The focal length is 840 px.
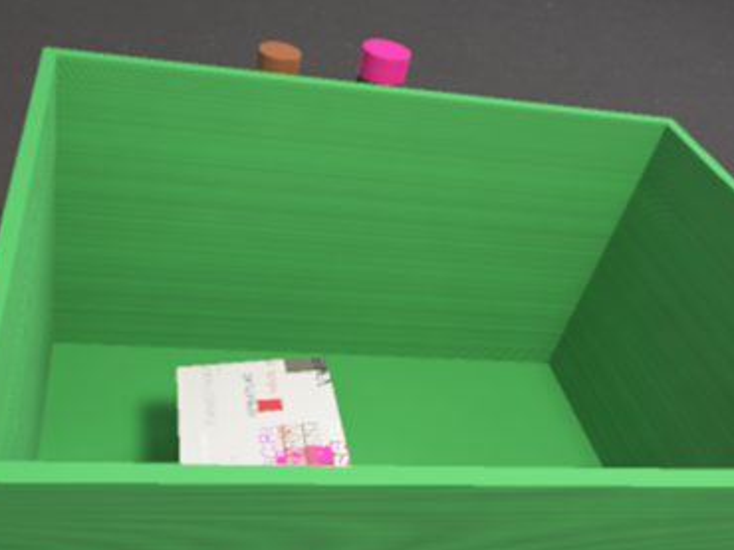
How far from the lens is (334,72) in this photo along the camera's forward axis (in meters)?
1.071

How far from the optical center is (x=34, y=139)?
37.5 cm

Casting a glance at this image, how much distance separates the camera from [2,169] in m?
0.732

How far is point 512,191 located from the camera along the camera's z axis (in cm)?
57.4

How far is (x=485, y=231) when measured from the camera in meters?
0.591

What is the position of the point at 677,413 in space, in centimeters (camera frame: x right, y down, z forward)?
(19.2, 8.6, 53.8)

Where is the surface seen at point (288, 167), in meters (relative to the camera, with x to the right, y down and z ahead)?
(-0.050, -0.068, 0.526)

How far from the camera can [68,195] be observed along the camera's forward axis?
505 millimetres

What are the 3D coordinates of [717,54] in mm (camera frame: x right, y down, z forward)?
(595, -378, 1488)

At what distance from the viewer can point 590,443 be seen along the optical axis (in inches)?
24.66

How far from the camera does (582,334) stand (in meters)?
0.645

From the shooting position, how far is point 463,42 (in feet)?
4.146
